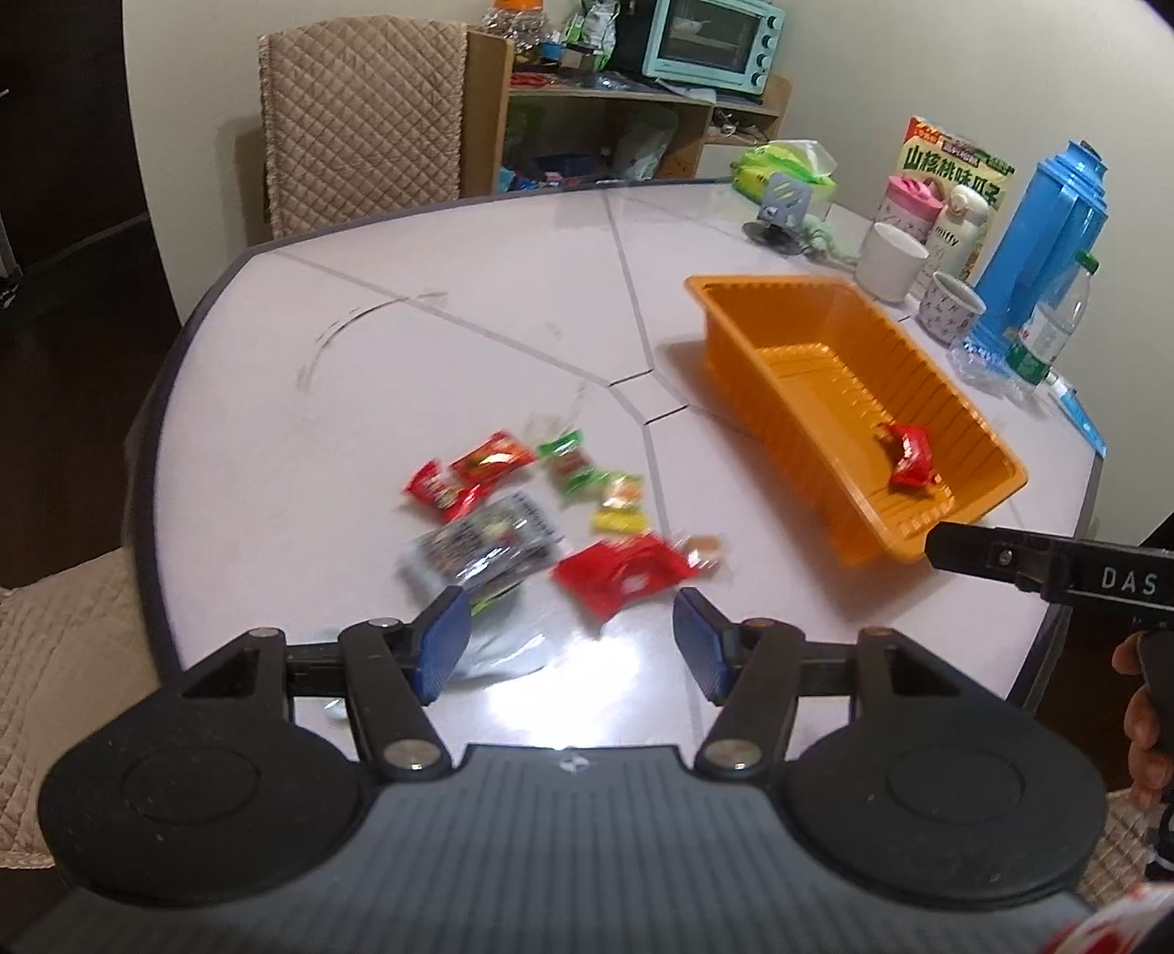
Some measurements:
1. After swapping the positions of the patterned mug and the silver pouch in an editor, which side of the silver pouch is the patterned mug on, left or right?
Left
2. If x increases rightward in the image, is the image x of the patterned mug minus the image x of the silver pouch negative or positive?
Positive
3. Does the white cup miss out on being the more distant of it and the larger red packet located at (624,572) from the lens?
No
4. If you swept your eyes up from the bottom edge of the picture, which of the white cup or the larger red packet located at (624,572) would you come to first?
The larger red packet
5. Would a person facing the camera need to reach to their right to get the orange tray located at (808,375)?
No
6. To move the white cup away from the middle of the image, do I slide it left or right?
Right
